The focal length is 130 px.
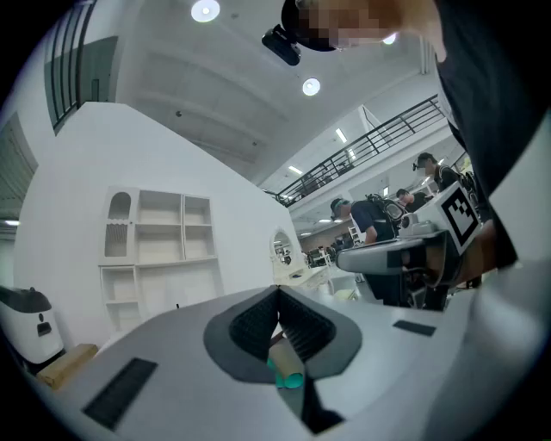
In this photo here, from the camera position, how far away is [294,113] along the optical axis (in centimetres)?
397.5

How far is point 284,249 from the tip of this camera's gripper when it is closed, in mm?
1988

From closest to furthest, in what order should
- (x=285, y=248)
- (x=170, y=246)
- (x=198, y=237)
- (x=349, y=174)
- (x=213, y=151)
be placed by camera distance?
(x=170, y=246) → (x=198, y=237) → (x=285, y=248) → (x=349, y=174) → (x=213, y=151)

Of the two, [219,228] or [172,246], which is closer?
[172,246]

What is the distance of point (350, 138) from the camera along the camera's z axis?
12.268ft

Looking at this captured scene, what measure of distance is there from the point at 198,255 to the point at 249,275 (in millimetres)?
658

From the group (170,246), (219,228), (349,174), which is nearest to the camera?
(170,246)

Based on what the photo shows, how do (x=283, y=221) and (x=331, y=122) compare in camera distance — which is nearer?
(x=283, y=221)

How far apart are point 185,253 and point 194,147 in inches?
63.31

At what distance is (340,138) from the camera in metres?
3.909

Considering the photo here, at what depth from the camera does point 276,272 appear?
1.700 meters

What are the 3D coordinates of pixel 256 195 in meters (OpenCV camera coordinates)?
(-0.321, -0.438, 2.121)

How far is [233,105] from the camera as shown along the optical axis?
3.412 metres

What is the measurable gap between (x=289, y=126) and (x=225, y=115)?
2373 mm

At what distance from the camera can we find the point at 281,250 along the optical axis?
200.2 cm

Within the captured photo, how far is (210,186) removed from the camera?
156.4cm

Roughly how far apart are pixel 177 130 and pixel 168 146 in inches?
135.48

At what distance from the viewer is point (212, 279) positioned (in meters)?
1.176

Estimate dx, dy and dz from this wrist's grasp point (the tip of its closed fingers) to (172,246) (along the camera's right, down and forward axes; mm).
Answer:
(-972, 186, 911)

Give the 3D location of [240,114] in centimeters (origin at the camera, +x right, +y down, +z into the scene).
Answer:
(-123.5, -381.8, 376.2)

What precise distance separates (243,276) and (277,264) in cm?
54.1

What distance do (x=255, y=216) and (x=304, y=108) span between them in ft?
14.911

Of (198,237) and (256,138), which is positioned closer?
(198,237)

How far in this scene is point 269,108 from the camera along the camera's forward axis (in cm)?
379.8

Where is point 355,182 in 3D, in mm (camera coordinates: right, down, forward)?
(2261, -1102, 3225)

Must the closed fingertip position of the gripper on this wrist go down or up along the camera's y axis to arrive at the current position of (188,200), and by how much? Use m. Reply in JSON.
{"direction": "up", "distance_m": 0.264}

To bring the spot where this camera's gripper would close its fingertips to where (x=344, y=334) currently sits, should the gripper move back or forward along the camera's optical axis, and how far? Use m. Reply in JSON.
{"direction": "back", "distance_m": 0.063}
